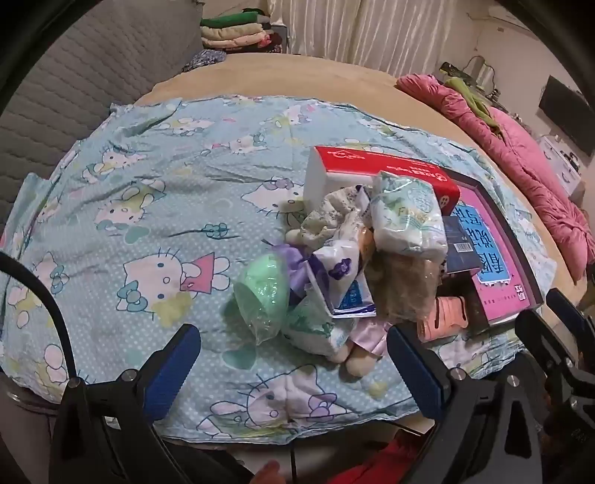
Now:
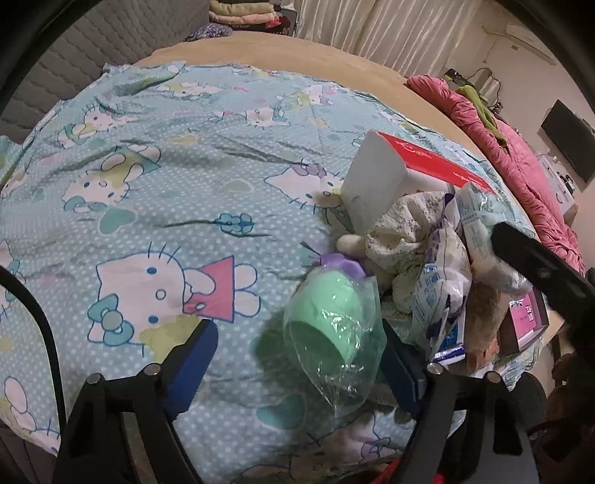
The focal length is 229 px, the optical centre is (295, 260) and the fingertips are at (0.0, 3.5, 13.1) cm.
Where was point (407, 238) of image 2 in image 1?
[328, 225]
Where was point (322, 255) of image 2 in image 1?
[275, 246]
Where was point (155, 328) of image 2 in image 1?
[162, 302]
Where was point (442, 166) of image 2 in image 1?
[375, 163]
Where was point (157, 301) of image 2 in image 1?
[164, 284]
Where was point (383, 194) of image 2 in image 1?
[318, 195]
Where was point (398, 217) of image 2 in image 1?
[321, 211]
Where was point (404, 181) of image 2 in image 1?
[327, 182]
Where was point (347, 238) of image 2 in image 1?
[292, 232]
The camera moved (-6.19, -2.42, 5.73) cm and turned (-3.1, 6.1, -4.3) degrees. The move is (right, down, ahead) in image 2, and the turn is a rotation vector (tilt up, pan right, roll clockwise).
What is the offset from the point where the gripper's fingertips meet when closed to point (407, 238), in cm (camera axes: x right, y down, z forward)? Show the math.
Match in image 1: (328, 225)
Lens distortion: too large to triangulate
Depth ≈ 13.5 cm
Right of the camera ≈ 7.2 cm
Down from the camera ≈ -1.4 cm
Offset = (right, down, depth) - fingertips = (7.2, -1.4, 13.5) - (0.0, 3.5, 13.1) = (7.2, -4.9, 0.4) cm
Between the fingers? no
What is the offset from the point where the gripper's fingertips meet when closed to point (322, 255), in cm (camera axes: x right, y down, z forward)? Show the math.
Match in image 1: (275, 246)
Lens distortion: small
Corrected for the turn = (275, 246) rotated by (3.1, -6.1, 4.3) degrees = (252, 231)
Disparity in x = 252 - 322 = -70 px
Pixels from centre = 252 - 295 = -43 px
Depth = (focal length · move right - pixels from centre · move ahead) / disparity = (229 · (-6.19) - (-43) · 5.73) / (-70) = (-1417.51 - (-246.39)) / (-70) = -1171.12 / (-70) = 16.7 cm
Right of the camera = (x - centre x) · depth / focal length = (322 - 295) · 16.7 / 229 = 2.0 cm
Down from the camera = (y - centre y) · depth / focal length = (255 - 260) · 16.7 / 229 = -0.4 cm
Offset = (right, down, depth) - fingertips = (2.0, -0.4, 16.7) - (0.0, 3.5, 13.1) = (2.0, -3.9, 3.6) cm
Between the fingers? no
